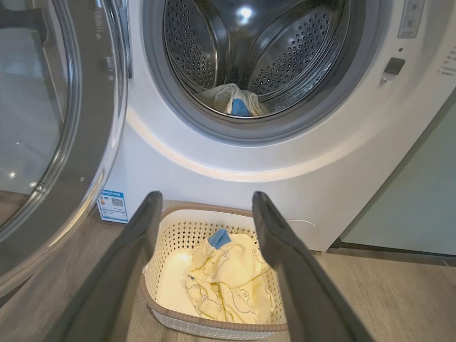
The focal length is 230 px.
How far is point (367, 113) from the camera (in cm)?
37.2
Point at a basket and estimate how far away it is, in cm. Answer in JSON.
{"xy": [191, 222], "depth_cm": 54.1}
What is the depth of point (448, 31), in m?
0.27
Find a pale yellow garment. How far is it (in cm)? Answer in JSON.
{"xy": [226, 285], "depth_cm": 47.5}
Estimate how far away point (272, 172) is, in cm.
46.3
